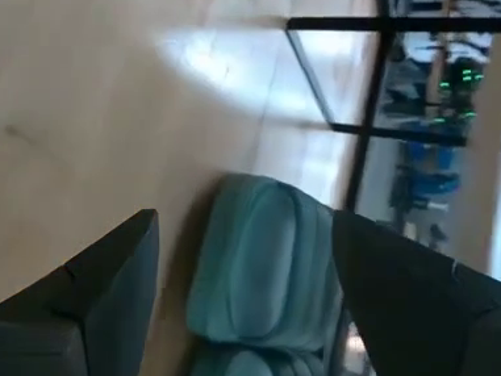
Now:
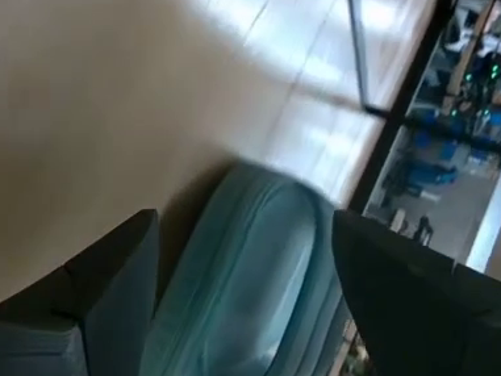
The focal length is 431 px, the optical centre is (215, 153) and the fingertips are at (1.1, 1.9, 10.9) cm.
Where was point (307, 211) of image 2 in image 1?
[289, 202]
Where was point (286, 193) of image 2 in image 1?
[272, 193]
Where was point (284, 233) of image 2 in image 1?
[279, 224]
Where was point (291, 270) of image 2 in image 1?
[286, 249]
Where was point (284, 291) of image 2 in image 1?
[282, 266]
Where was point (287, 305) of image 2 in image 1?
[288, 272]
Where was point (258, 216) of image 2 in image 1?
[253, 212]
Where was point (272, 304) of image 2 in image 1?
[276, 280]
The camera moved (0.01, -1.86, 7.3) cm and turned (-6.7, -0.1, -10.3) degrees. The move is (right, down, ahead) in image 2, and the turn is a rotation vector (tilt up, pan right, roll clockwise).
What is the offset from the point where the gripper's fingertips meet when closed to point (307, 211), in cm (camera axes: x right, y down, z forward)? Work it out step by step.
In image 1: (289, 202)
Lens distortion: small
Without the rotation = (289, 202) rotated by (6.7, 0.1, 10.3) degrees = (284, 164)
Disparity in y = 164 - 211 = -47 px
Pixels from centre = 164 - 153 = 11 px
Depth = (focal length * move down - pixels from centre * move ahead) / disparity = (431 * (-1.86) - 11 * 7.3) / (-47) = (-801.66 - 80.3) / (-47) = -881.96 / (-47) = 18.8 cm
Right of the camera = (x - centre x) * depth / focal length = (307 - 215) * 18.8 / 431 = 4.0 cm
Down from the camera = (y - centre y) * depth / focal length = (211 - 153) * 18.8 / 431 = 2.5 cm
Offset = (right, down, depth) - fingertips = (4.0, 2.5, 18.8) - (1.1, 1.9, 10.9) = (2.9, 0.6, 7.9) cm
Is that point where the fingertips would close? no
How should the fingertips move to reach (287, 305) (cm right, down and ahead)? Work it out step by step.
In image 1: (288, 272)
Lens distortion: small
Without the rotation = (288, 272) rotated by (6.7, 0.1, 10.3) degrees = (269, 230)
Disparity in y = 230 - 305 = -75 px
Pixels from centre = 230 - 153 = 77 px
Depth = (focal length * move down - pixels from centre * move ahead) / disparity = (431 * (-1.86) - 77 * 7.3) / (-75) = (-801.66 - 562.1) / (-75) = -1363.76 / (-75) = 18.2 cm
Right of the camera = (x - centre x) * depth / focal length = (287 - 215) * 18.2 / 431 = 3.0 cm
Down from the camera = (y - centre y) * depth / focal length = (305 - 153) * 18.2 / 431 = 6.4 cm
Offset = (right, down, depth) - fingertips = (3.0, 6.4, 18.2) - (1.1, 1.9, 10.9) = (1.9, 4.5, 7.3) cm
Is that point where the fingertips would close? no
